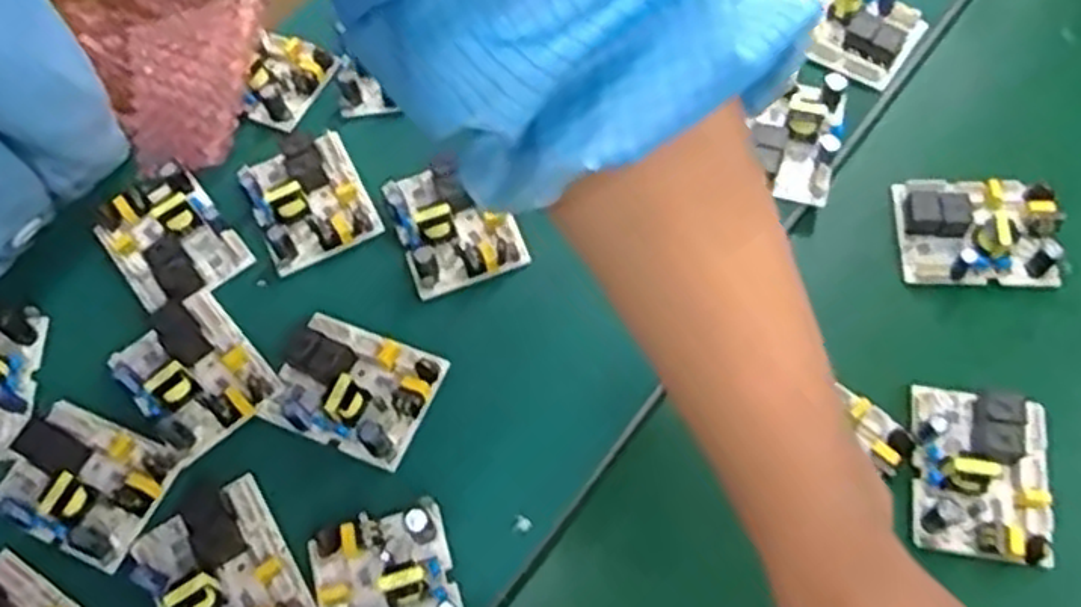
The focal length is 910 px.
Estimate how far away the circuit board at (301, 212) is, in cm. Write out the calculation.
Endpoints: (284, 140), (335, 255)
Real span ≈ 7.0 cm
Apparent span = √((335 − 284)² + (255 − 140)²) = 126 px
Depth = focal length × real span ÷ apparent span = 910 × 7.0 ÷ 126 = 50.6 cm
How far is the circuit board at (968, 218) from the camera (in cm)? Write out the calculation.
Endpoints: (893, 215), (1064, 220)
Real span ≈ 9.3 cm
Apparent span = √((1064 − 893)² + (220 − 215)²) = 171 px
Depth = focal length × real span ÷ apparent span = 910 × 9.3 ÷ 171 = 49.5 cm
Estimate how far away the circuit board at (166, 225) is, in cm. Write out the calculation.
Endpoints: (138, 182), (211, 290)
Real span ≈ 7.3 cm
Apparent span = √((211 − 138)² + (290 − 182)²) = 130 px
Depth = focal length × real span ÷ apparent span = 910 × 7.3 ÷ 130 = 51.1 cm
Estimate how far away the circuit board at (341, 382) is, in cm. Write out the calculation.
Endpoints: (283, 352), (427, 412)
Real span ≈ 7.7 cm
Apparent span = √((427 − 283)² + (412 − 352)²) = 156 px
Depth = focal length × real span ÷ apparent span = 910 × 7.7 ÷ 156 = 44.9 cm
